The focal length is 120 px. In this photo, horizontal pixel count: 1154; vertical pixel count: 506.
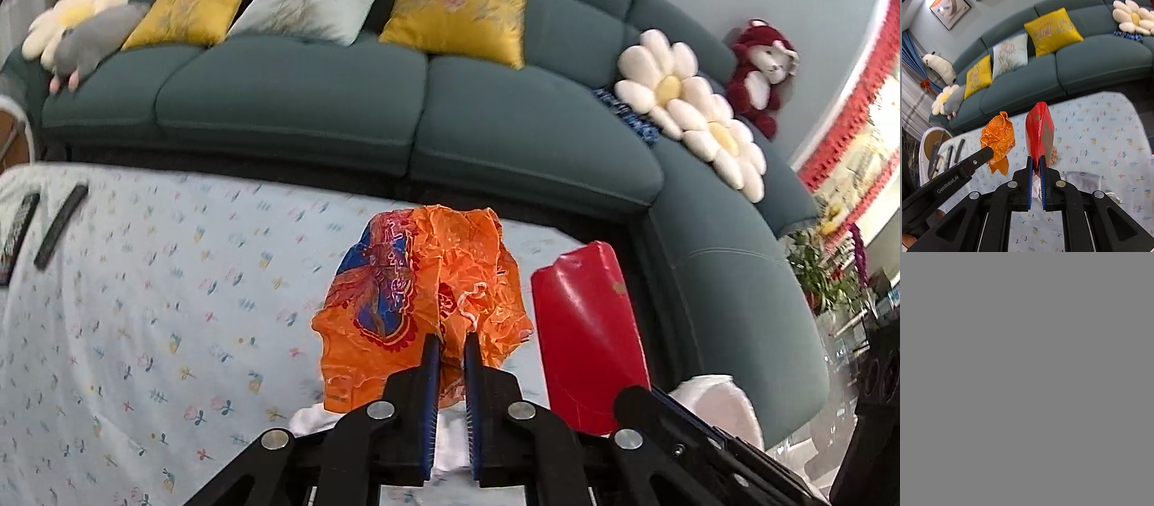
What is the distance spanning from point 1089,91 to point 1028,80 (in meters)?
0.440

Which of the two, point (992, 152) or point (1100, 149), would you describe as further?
point (1100, 149)

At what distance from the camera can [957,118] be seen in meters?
1.222

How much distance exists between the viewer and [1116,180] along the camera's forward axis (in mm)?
199

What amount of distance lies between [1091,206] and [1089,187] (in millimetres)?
184

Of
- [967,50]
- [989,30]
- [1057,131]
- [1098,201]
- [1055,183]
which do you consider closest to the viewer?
[1098,201]

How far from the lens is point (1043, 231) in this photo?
0.209 metres

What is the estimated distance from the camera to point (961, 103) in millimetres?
1285

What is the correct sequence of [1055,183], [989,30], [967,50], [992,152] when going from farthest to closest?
[967,50]
[989,30]
[992,152]
[1055,183]

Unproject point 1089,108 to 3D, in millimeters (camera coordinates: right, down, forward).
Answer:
(189, -55, 349)

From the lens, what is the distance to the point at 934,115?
1.289 meters

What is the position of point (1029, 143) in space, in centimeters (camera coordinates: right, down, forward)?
(0.2, 1.9, 13.9)

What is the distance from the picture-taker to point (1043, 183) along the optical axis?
0.271ft

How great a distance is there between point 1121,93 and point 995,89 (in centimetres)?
105.8

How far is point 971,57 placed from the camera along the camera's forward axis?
1.329m

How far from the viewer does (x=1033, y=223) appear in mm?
234

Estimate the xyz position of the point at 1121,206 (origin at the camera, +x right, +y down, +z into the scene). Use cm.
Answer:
(18.9, 16.6, 15.7)

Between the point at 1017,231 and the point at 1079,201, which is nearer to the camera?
the point at 1079,201

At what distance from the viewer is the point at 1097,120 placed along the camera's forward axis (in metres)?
0.311

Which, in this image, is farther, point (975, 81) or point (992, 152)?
point (975, 81)

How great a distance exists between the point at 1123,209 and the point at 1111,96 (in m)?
0.327

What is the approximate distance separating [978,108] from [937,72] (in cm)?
137.4

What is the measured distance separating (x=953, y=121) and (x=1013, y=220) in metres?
1.355
